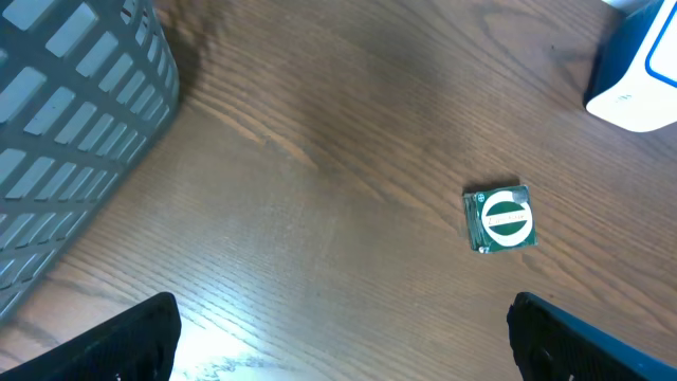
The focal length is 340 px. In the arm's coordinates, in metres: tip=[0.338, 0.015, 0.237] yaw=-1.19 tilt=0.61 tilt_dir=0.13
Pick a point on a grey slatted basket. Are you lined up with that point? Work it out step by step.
Grey slatted basket: at (90, 73)
Spot straight below the gripper: (295, 259)
Offset right in the picture ≈ -0.115 m
Offset up in the picture ≈ 0.102 m
Picture right, in the arm's axes = (cos(yaw), sin(yaw)) = (cos(-1.19), sin(-1.19)) = (0.372, -0.928)
Picture up, in the arm's axes = (-sin(yaw), cos(yaw)) = (0.928, 0.372)
Move = offset right × picture right + offset up × picture up = -0.115 × (0.372, -0.928) + 0.102 × (0.928, 0.372) = (0.052, 0.145) m
Goal = tip + move = (0.338, 0.015) + (0.052, 0.145) = (0.390, 0.160) m
Length of the move = √(0.052² + 0.145²) = 0.154 m
Lined up (within 0.02 m)? 0.154 ≥ 0.02, so no
